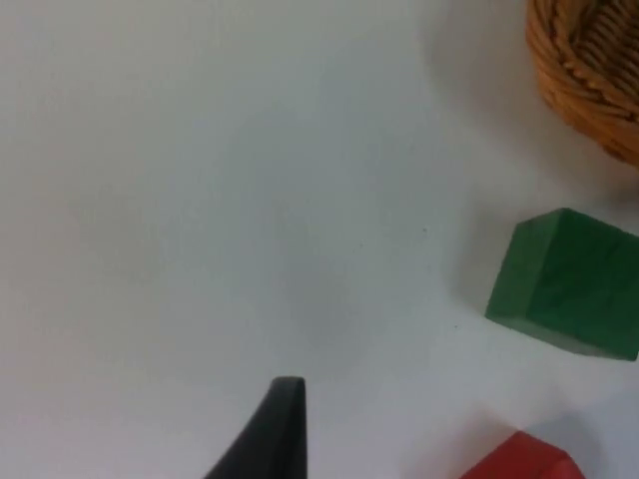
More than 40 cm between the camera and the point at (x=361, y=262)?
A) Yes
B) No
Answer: B
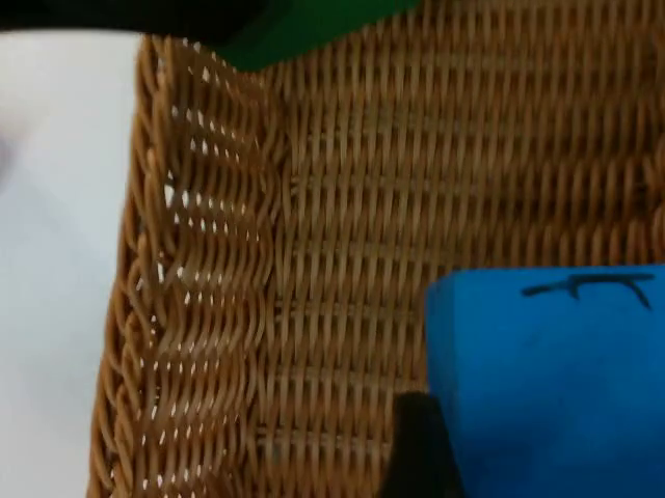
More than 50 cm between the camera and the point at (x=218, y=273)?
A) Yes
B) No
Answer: B
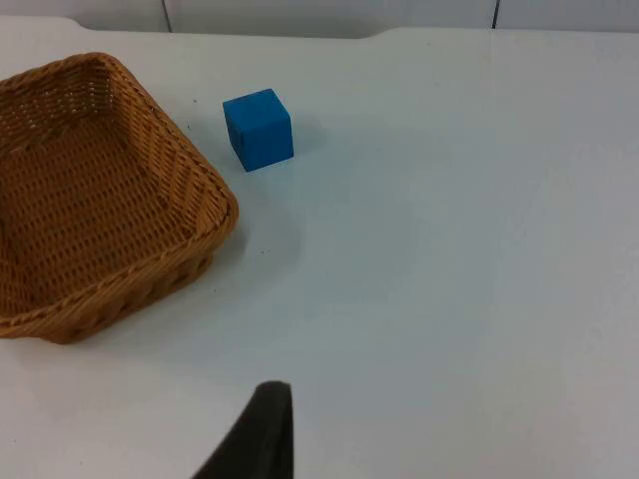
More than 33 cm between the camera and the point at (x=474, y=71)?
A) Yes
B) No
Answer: A
